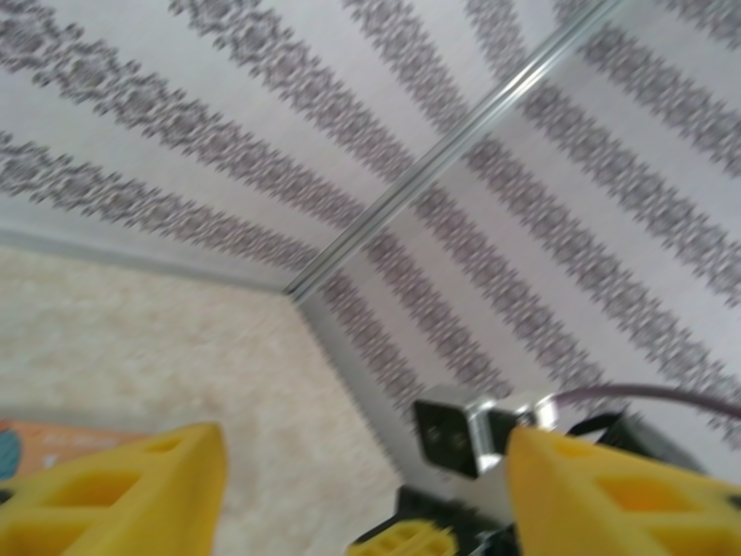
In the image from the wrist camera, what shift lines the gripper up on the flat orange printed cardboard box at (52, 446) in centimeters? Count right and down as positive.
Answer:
(-21.8, 16.9)
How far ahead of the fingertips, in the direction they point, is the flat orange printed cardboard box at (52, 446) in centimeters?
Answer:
16.1
